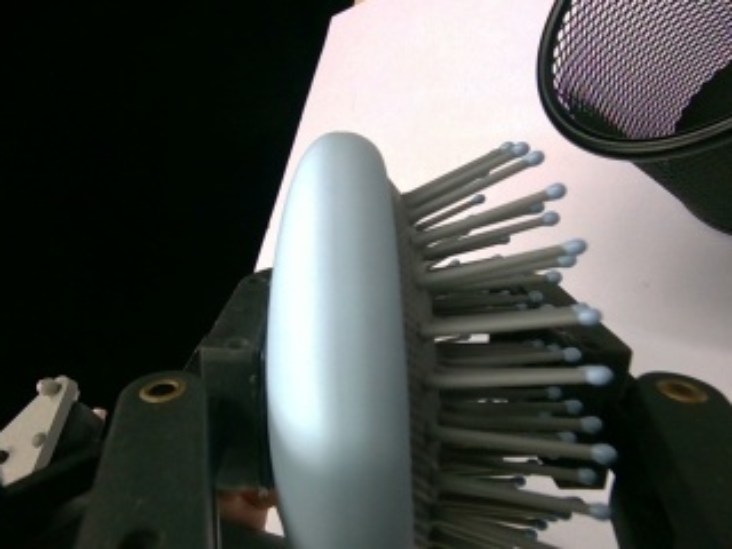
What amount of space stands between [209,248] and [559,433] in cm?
117.5

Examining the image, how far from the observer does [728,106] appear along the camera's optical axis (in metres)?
0.20

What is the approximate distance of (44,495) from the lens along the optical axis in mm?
62

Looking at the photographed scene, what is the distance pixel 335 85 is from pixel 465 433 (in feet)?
1.58

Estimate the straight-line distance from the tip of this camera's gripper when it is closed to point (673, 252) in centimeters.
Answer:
16.1

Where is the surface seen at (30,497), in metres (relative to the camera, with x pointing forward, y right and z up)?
(0.061, -0.042, -0.028)

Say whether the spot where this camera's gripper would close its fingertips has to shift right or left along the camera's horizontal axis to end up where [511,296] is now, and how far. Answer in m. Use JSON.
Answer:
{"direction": "right", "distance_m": 0.019}

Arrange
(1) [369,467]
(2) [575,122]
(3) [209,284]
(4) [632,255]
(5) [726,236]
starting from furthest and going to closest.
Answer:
1. (3) [209,284]
2. (4) [632,255]
3. (5) [726,236]
4. (2) [575,122]
5. (1) [369,467]

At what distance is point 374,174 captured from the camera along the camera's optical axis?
0.250 ft

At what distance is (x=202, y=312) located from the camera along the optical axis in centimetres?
119.0

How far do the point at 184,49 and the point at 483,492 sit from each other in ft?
3.97

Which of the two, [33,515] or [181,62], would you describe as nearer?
[33,515]

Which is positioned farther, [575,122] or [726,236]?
[726,236]

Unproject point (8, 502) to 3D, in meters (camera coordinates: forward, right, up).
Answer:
(0.059, -0.044, -0.028)

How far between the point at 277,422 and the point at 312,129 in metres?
0.49

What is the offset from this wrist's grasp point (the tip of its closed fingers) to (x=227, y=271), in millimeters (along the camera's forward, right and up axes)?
(1097, -345, 15)

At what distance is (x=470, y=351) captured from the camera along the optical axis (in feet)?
0.27

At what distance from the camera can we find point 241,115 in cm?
117.4

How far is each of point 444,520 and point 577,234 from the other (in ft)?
0.68

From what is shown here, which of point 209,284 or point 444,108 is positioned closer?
point 444,108

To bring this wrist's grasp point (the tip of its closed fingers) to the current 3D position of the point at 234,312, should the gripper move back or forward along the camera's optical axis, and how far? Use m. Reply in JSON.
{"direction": "back", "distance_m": 0.029}

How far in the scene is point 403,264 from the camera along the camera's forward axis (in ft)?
0.26

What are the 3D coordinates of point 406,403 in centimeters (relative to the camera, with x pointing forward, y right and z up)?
(6.2, 0.5, -1.6)

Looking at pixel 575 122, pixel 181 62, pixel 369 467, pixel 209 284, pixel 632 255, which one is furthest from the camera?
pixel 209 284

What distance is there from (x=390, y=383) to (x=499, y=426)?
2.6 centimetres

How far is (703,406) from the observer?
68 millimetres

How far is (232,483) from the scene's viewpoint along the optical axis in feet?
0.24
